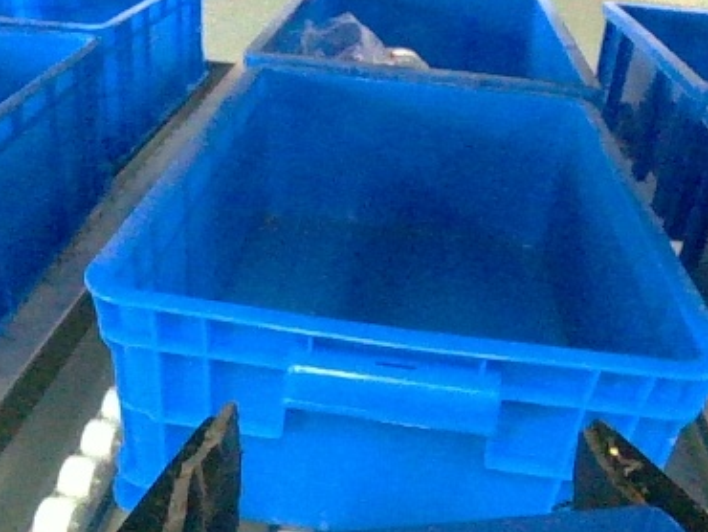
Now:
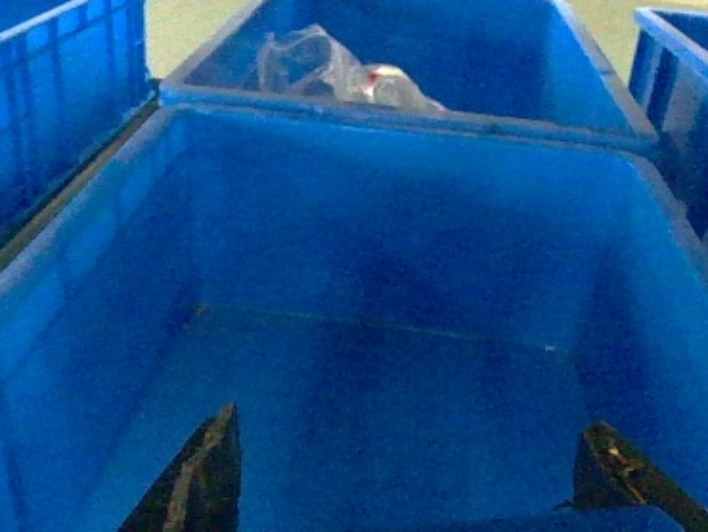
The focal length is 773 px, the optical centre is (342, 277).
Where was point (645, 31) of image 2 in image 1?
[610, 21]
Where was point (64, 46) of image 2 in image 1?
[152, 29]
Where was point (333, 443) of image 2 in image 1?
[372, 298]
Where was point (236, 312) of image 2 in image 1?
[295, 221]
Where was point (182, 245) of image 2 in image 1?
[260, 168]
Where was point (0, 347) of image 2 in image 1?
[187, 191]
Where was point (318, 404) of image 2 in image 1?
[359, 277]
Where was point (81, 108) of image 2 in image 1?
[160, 79]
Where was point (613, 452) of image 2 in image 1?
on the gripper
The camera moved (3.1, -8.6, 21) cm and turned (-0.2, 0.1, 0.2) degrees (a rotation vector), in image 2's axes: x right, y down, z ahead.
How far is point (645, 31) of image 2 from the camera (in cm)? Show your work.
Same point in image 1: (610, 21)
Lens distortion: small
With the camera's turn undone = (610, 21) rotated by (0.2, -0.1, -0.2) degrees = (608, 17)
Disparity in x = 608 - 645 = -37 px
Pixels from centre = 608 - 342 = 266 px
Depth = (focal length · move right - pixels from centre · move ahead) / disparity = (773 · 3.1 - 266 · 21) / (-37) = (2396.3 - 5586) / (-37) = -3189.7 / (-37) = 86.2 cm
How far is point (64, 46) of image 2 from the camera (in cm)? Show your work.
Same point in image 1: (152, 29)
Lens distortion: small
With the camera's turn undone = (152, 29) rotated by (0.2, -0.1, -0.2) degrees = (149, 27)
Disparity in x = 149 - 64 = 85 px
Pixels from centre = 149 - 342 = -193 px
Depth = (focal length · move right - pixels from centre · move ahead) / disparity = (773 · 3.1 - (-193) · 21) / 85 = (2396.3 - (-4053)) / 85 = 6449.3 / 85 = 75.9 cm
